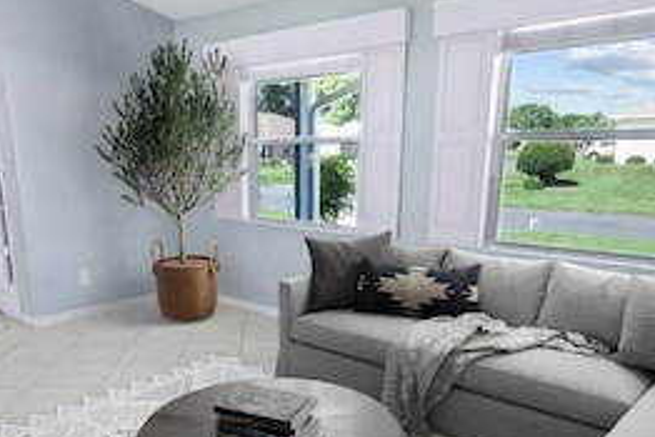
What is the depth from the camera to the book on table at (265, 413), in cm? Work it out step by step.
Edges: (218, 399), (309, 419)
Actual size across the view ~ 28.2 cm
Size in pixels = sqrt((309 - 218)**2 + (419 - 399)**2) = 93 px
Focal length ~ 580 px
Depth = focal length * actual size / size in pixels = 580 * 28.2 / 93 = 175.9 cm
